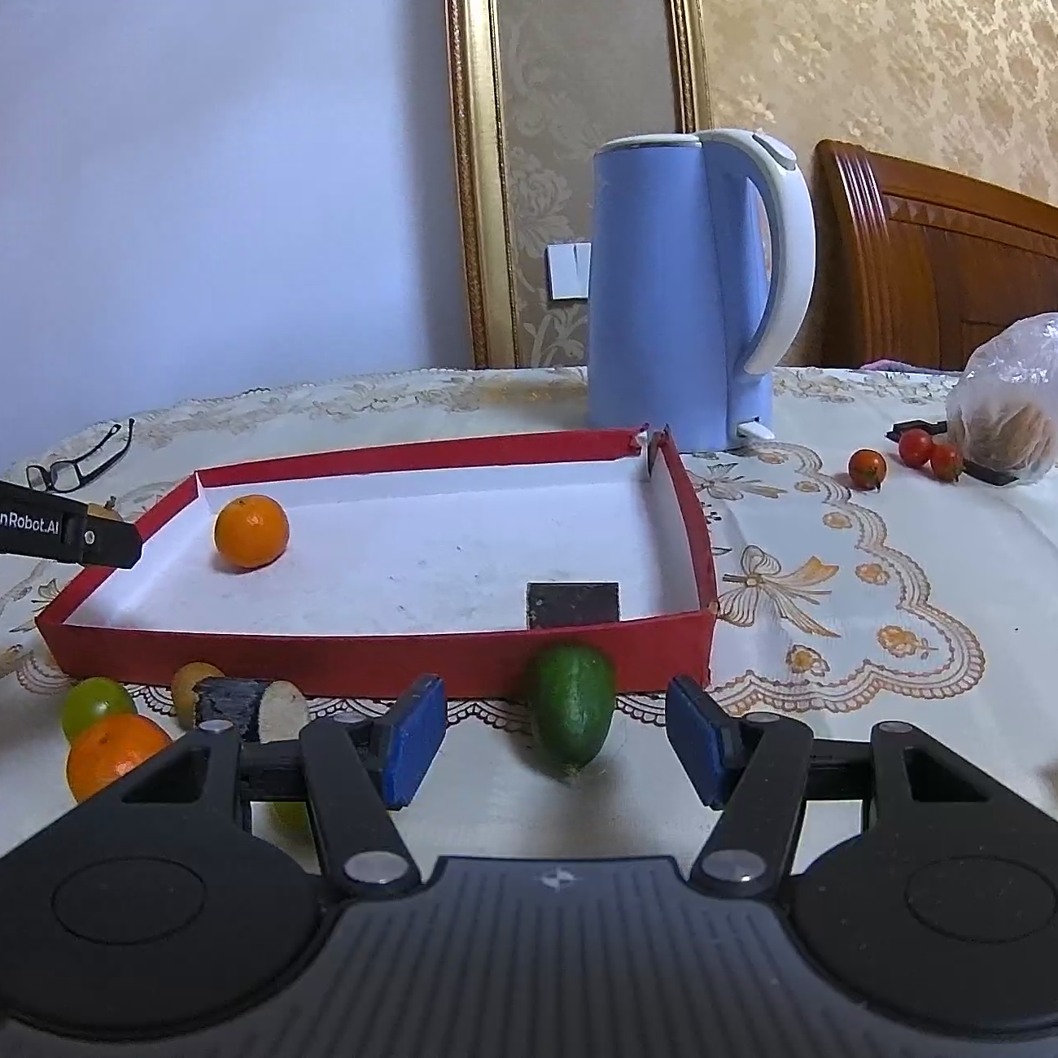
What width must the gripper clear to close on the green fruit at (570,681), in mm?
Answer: 27 millimeters.
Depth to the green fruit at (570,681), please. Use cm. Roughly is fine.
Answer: 19 centimeters.
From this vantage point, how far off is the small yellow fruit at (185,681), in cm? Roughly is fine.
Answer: 20 centimeters.
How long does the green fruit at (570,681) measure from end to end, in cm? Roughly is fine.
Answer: 4 centimeters.
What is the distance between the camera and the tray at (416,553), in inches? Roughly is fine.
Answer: 13 inches.
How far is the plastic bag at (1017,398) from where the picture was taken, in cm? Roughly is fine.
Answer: 31 centimeters.
